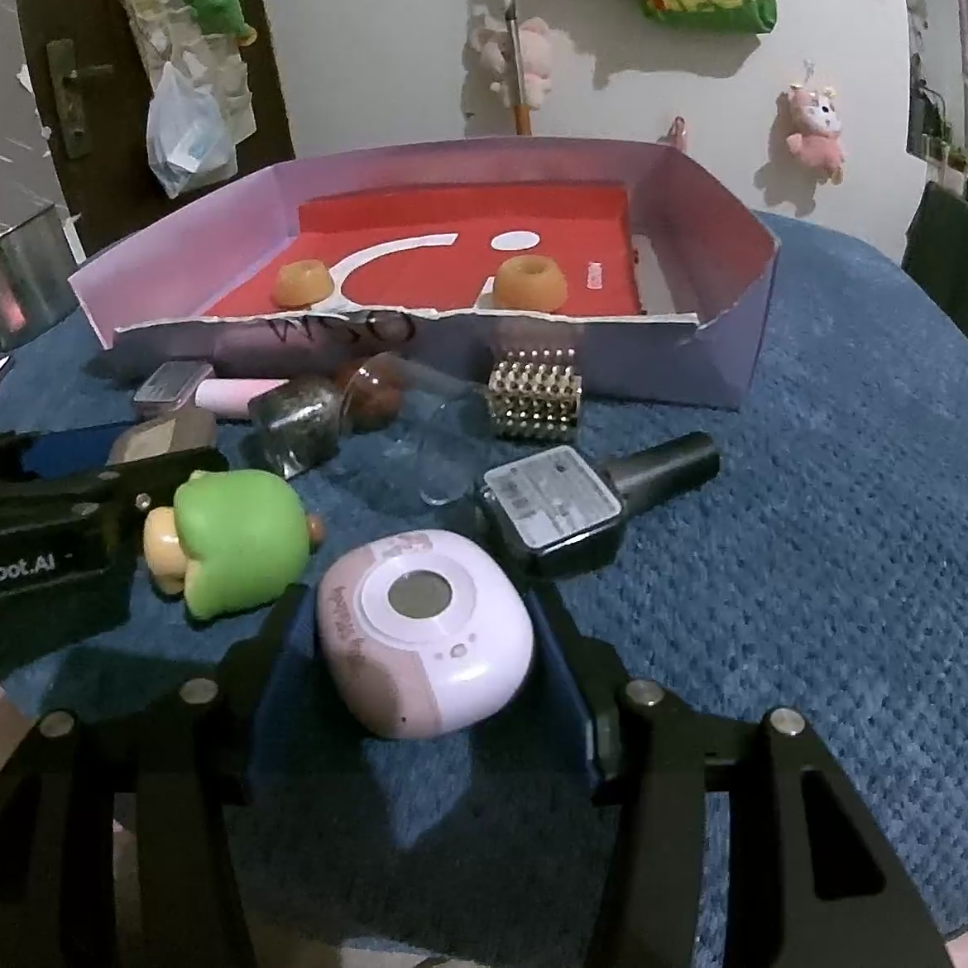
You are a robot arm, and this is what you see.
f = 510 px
(1) Jaw opening for the pink case?
A: 1.0 inches
B: 1.7 inches
Solution: B
(2) how far the pink case at column 426, row 642 from the blue counter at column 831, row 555
A: 3.2 inches
B: 5.0 inches
C: 7.9 inches
D: 2.0 inches
Solution: B
(3) which of the blue counter and the pink case does the camera see from farther away
A: the blue counter
B: the pink case
Solution: A
